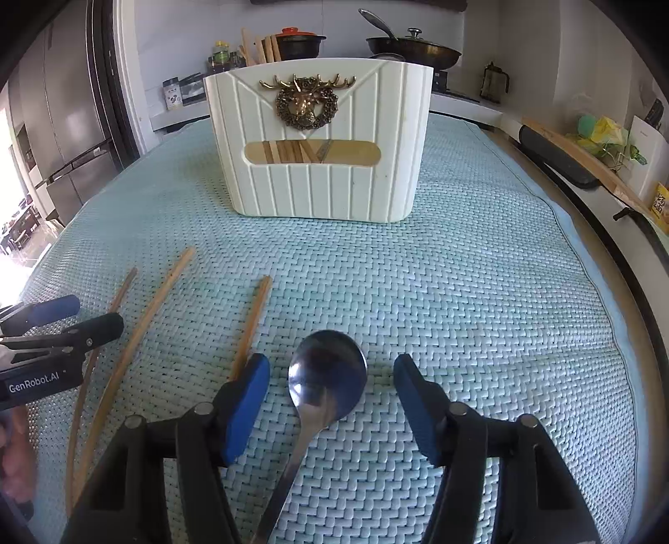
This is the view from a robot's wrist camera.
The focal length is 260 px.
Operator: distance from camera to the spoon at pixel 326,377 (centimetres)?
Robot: I'd say 10.3 cm.
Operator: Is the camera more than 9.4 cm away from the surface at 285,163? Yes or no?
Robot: Yes
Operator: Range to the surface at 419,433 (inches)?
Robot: 2.9 in from the camera.
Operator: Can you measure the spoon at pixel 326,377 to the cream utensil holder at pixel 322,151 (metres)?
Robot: Straight line: 0.139 m.
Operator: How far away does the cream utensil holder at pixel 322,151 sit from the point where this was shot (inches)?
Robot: It's 6.1 in away.
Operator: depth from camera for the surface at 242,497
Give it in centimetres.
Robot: 8.2 cm from the camera.
